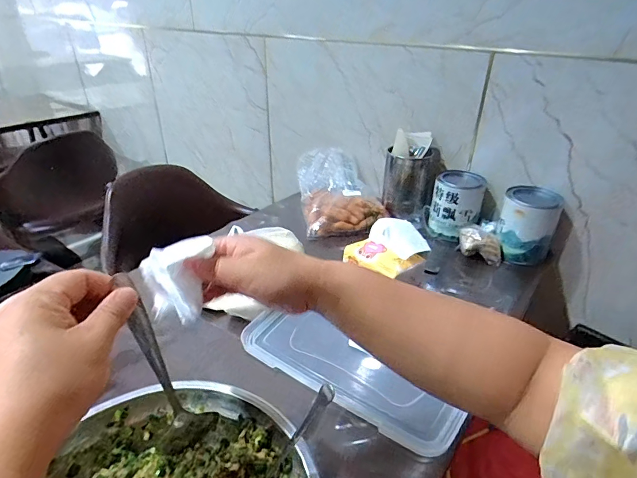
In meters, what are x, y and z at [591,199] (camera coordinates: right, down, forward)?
(0.495, -0.071, 0.712)

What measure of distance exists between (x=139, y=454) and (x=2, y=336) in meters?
0.246

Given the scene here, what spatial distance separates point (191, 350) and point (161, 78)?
4.133 ft

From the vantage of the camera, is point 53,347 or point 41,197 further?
point 41,197

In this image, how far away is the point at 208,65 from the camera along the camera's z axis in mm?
1221

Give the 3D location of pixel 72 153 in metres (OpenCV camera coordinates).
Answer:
(-0.961, -0.334, 1.548)

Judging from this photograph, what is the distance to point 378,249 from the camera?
2.193 ft

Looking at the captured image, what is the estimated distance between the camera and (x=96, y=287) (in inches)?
10.33

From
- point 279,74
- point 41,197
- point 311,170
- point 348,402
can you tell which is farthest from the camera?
point 41,197

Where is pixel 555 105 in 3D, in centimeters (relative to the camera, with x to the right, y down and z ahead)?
(42.1, -23.7, 70.2)

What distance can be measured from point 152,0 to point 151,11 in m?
0.037

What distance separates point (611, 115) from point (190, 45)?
3.794 feet

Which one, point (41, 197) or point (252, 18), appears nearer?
point (252, 18)

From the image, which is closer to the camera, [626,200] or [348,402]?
[348,402]

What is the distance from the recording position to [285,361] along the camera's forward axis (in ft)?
1.754

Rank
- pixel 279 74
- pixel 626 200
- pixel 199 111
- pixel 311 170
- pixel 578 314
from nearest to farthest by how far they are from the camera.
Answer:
pixel 626 200 < pixel 578 314 < pixel 311 170 < pixel 279 74 < pixel 199 111

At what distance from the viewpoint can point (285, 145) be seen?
1.154 meters

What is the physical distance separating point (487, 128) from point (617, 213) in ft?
0.900

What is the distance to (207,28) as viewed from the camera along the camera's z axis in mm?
1195

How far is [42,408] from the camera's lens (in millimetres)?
194

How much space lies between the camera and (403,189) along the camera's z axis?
87.3cm

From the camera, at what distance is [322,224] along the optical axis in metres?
0.832

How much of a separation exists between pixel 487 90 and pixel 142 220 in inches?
33.27
